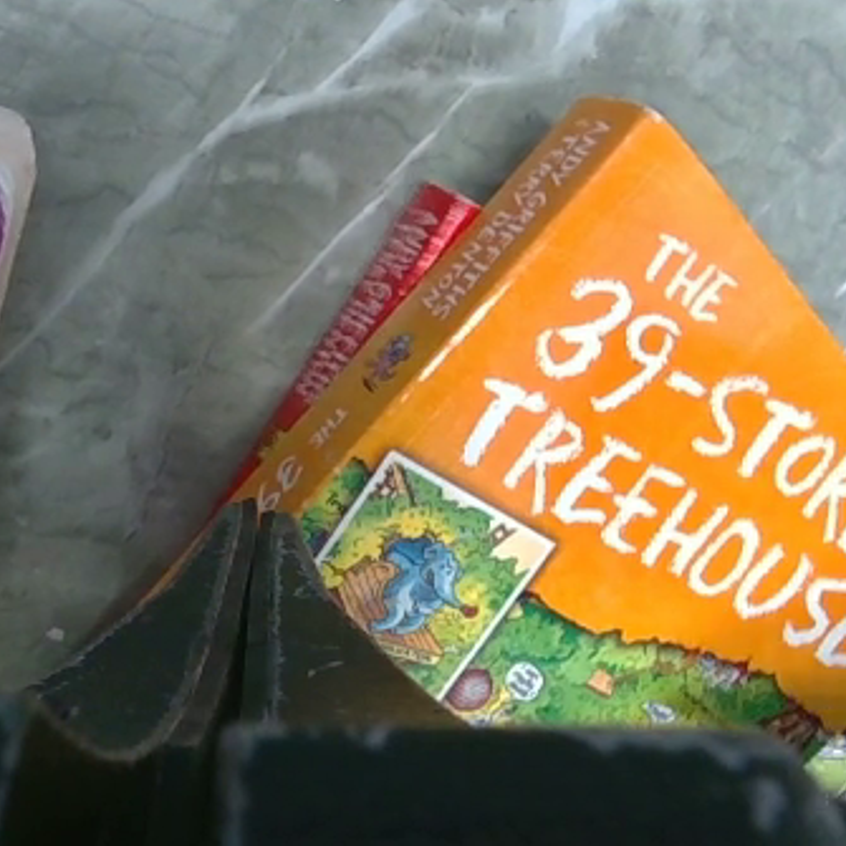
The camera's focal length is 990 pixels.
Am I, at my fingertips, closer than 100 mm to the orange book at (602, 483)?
yes
